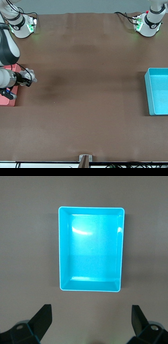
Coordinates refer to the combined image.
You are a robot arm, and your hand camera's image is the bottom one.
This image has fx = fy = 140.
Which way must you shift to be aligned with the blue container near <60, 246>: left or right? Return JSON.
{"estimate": "left"}
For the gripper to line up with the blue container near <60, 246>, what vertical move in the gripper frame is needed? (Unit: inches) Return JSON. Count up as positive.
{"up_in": 3.5}
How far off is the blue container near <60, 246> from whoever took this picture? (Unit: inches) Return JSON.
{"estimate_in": 20.8}
